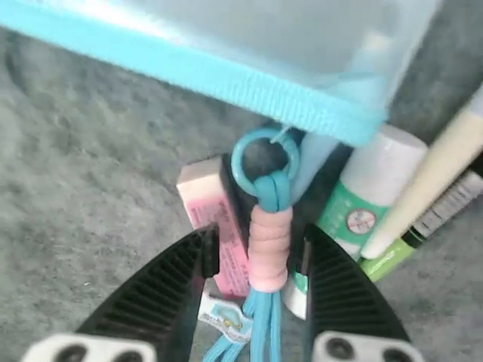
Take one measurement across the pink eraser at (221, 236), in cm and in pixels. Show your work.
Real size: about 6.2 cm
Opposite edges: (196, 163), (242, 296)
Apparent size = sqrt((242 - 196)^2 + (296 - 163)^2) = 141 px
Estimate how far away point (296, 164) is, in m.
0.12
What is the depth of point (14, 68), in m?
0.13
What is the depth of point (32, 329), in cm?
18.5
